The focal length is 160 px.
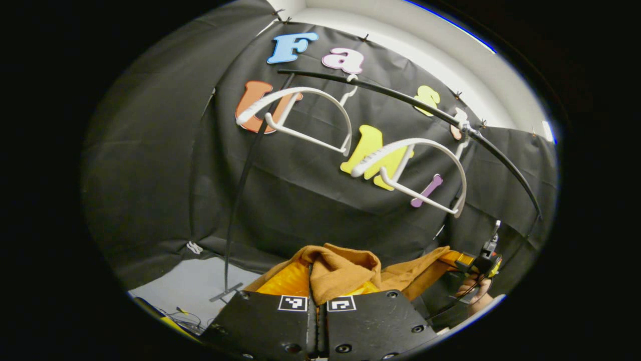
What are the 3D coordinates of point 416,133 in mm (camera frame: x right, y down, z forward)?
(490, -305, 714)

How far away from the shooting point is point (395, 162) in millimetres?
738

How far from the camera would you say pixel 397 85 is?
0.64 m

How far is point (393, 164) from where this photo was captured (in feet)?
2.43

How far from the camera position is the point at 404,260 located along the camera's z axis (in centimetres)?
93.3

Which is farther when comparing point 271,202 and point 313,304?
point 271,202

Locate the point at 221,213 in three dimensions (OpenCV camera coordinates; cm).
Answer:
(-60.8, 19.8, 81.0)

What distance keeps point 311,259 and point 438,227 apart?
1111mm

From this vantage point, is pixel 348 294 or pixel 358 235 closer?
pixel 348 294

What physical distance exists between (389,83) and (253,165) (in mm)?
841

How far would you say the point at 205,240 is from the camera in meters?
0.82

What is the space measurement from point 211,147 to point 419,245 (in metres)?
1.44

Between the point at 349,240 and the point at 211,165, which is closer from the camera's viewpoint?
the point at 211,165

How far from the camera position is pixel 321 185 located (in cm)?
75.9

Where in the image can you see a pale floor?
(191,283)

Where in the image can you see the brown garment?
(345, 271)

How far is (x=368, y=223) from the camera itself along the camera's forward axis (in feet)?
2.72

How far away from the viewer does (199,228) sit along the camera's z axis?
29.58 inches

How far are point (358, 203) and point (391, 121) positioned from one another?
0.50 meters
